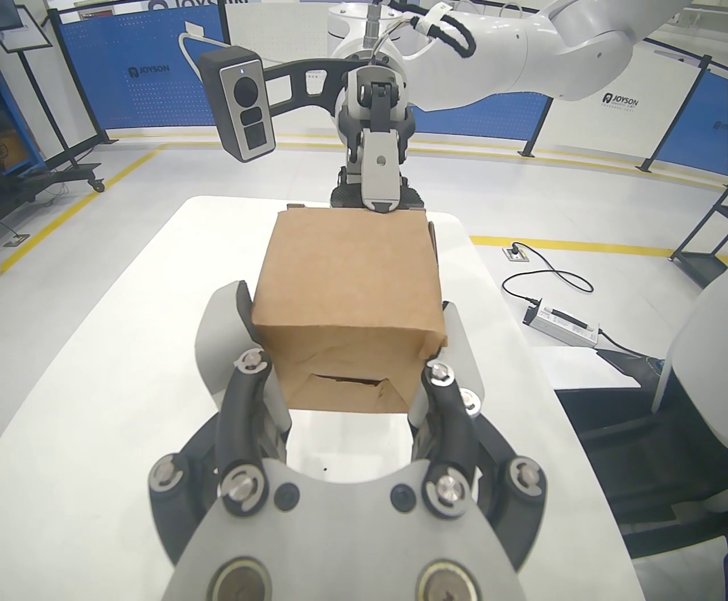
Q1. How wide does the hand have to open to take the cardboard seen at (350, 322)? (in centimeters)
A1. 7.1 centimeters

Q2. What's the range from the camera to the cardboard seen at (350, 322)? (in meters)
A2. 0.099 meters or so.

